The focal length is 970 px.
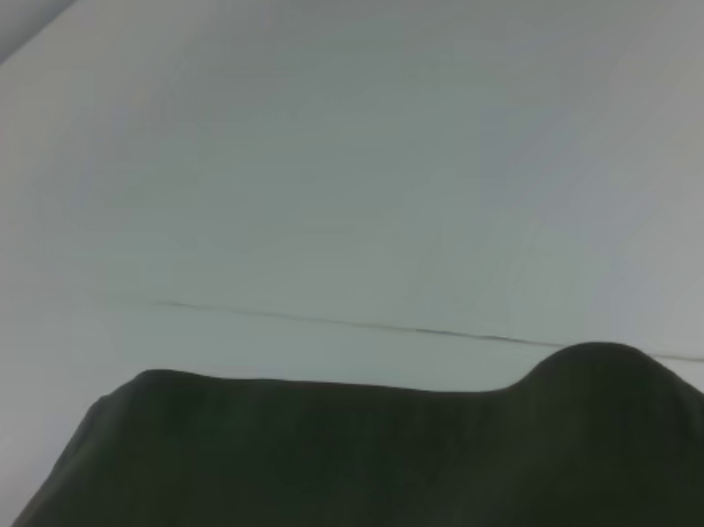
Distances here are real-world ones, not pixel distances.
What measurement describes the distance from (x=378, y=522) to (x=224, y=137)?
15.33 inches

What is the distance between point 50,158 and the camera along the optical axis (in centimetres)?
68.8

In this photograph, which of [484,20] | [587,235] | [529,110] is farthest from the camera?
[484,20]

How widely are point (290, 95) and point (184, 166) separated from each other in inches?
3.38

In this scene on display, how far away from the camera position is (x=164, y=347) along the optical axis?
46.4 cm

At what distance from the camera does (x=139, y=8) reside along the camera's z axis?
88.0 cm

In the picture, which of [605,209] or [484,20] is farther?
[484,20]

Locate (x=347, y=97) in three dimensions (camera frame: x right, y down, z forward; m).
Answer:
(-0.003, -0.103, 0.608)

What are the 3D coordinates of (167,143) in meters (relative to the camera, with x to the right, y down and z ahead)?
(-0.122, -0.079, 0.643)

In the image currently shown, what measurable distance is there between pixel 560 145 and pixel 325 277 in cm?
13.4

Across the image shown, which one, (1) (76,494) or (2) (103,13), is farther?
(2) (103,13)

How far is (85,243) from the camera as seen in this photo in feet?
1.88

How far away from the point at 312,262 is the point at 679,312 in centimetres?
17.8

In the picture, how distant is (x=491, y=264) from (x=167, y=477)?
189 millimetres

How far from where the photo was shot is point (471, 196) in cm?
48.0

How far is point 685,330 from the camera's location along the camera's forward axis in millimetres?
367

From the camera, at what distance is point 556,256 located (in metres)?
0.42

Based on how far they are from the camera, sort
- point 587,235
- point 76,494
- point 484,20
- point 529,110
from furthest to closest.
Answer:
1. point 484,20
2. point 529,110
3. point 587,235
4. point 76,494

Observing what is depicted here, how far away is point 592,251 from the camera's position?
1.377 feet

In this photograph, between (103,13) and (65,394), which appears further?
(103,13)

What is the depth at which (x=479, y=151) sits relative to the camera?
20.04 inches

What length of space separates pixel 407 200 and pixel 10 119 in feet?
1.36

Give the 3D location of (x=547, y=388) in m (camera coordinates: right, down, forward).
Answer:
(0.055, 0.035, 0.279)
